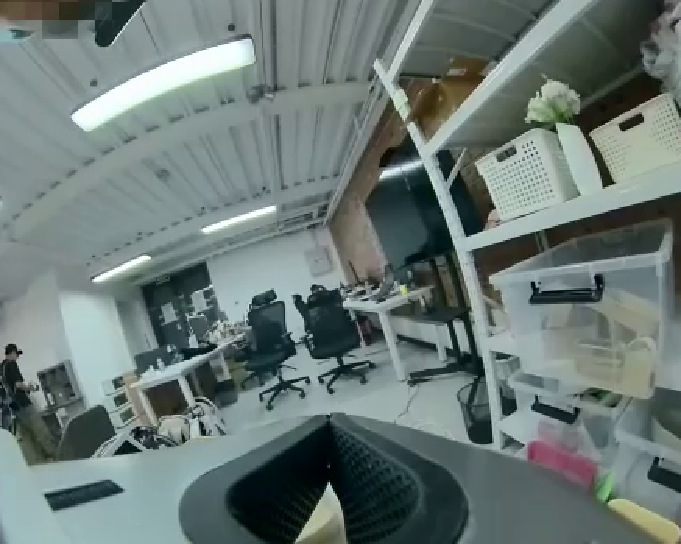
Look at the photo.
nearer of the point at [278, 197] and the point at [164, 142]: the point at [164, 142]
far object the point at [183, 367] vs the point at [173, 310]: the point at [173, 310]
depth to the point at [371, 264]: 11.6 ft
depth of the point at [112, 273]: 9.0 ft
the point at [251, 183] distance to camera: 10.7 ft
Euclidean the point at [278, 197]–the point at [251, 183]: 1.9 ft
